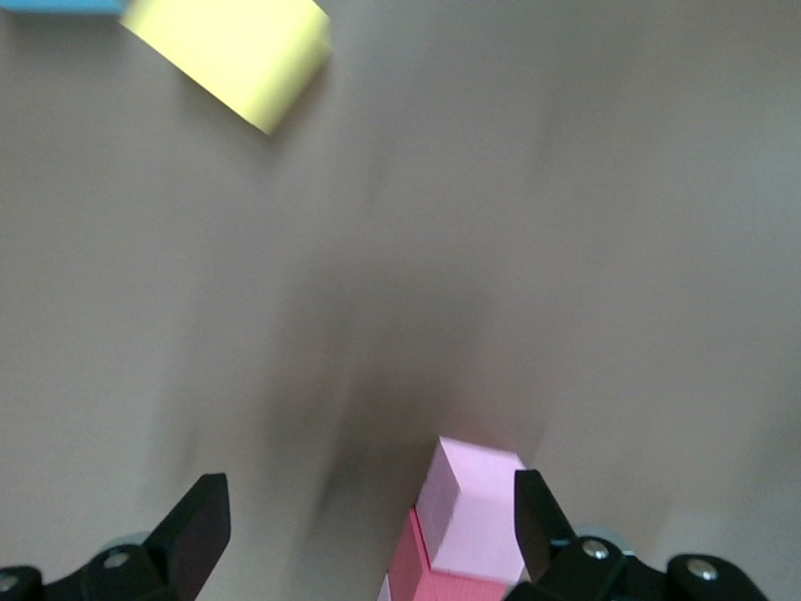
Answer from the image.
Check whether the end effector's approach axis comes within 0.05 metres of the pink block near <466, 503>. No.
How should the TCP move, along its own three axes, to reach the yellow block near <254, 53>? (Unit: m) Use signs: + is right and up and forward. (-0.058, 0.168, 0.080)
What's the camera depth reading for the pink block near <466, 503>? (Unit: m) 0.297
